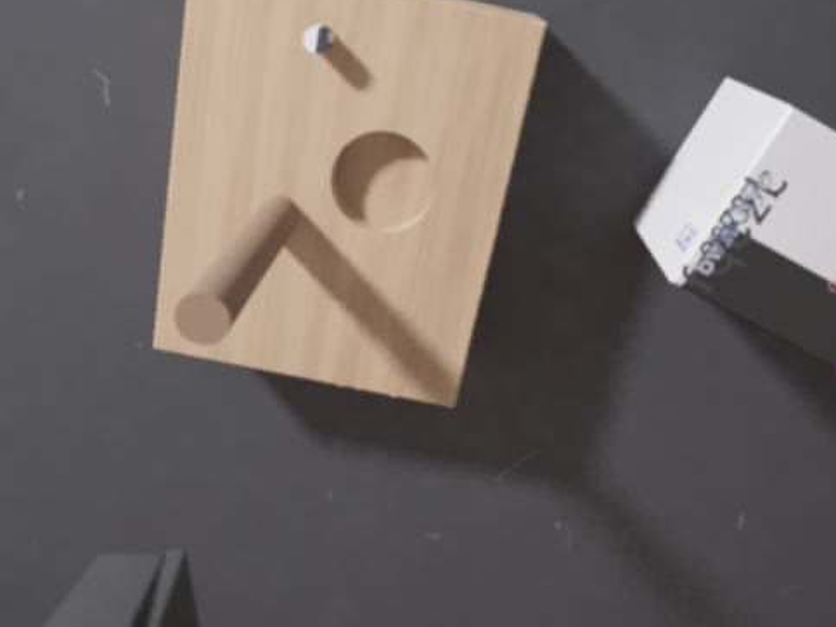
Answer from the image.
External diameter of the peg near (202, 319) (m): 0.009 meters
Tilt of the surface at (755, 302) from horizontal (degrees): 0°
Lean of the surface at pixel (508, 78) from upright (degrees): 90°
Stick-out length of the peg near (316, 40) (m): 0.007 meters
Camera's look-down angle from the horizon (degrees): 68°
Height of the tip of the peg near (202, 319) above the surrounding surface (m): 0.063 meters
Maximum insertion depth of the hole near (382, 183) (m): 0.006 meters
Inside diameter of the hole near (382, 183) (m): 0.024 meters
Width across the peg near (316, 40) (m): 0.005 meters
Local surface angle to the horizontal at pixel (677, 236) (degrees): 90°
